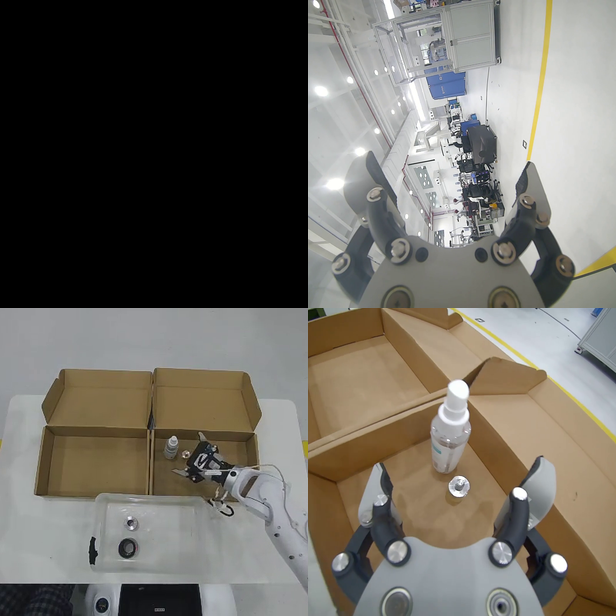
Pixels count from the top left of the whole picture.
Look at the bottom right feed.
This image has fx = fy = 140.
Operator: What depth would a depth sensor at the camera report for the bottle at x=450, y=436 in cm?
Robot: 12.5 cm
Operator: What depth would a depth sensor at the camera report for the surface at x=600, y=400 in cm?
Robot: 158.5 cm
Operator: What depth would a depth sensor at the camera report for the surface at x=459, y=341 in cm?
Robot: 37.6 cm
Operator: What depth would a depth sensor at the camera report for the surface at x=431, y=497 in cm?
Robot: 20.2 cm
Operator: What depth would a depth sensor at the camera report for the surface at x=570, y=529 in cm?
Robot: 15.0 cm
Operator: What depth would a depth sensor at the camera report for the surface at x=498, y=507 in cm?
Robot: 21.2 cm
